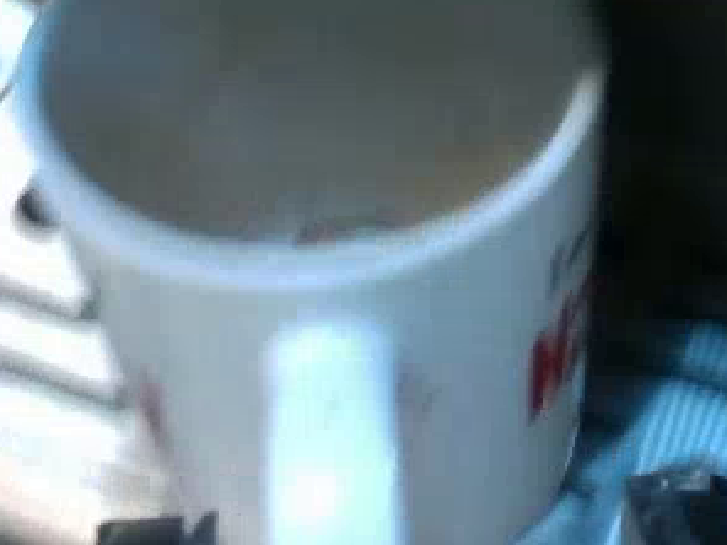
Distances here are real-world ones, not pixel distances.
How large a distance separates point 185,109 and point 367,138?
2.7 centimetres

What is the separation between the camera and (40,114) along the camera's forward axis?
0.659ft

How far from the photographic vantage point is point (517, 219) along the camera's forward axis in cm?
19.3

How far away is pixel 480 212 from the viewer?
0.191 m

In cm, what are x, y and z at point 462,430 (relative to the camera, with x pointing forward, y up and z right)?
(22.1, -2.3, 1.5)

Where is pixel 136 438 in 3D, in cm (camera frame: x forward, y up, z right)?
(28.1, -3.1, -4.2)

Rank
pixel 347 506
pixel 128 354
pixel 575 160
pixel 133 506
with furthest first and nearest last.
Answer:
pixel 133 506, pixel 128 354, pixel 575 160, pixel 347 506

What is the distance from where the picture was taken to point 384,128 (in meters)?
0.223

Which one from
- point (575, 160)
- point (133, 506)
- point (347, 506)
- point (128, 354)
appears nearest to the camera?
point (347, 506)

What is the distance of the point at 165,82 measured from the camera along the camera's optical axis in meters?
0.218

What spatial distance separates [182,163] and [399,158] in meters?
0.032

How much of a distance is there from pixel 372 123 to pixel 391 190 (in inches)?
0.41

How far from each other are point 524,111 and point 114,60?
59 mm

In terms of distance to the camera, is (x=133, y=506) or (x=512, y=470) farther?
(x=133, y=506)

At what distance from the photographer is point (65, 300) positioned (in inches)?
11.89

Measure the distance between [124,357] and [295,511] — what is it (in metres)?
0.054

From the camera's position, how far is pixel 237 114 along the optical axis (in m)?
0.221

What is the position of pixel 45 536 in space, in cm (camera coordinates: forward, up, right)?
(27.9, -4.9, -5.9)

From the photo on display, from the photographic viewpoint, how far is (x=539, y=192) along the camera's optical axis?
7.62 inches

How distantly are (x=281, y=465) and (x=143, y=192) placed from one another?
0.163 ft

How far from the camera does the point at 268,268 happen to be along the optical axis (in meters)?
0.188

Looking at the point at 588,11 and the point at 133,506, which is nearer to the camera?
the point at 588,11

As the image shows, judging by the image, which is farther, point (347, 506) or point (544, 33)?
point (544, 33)
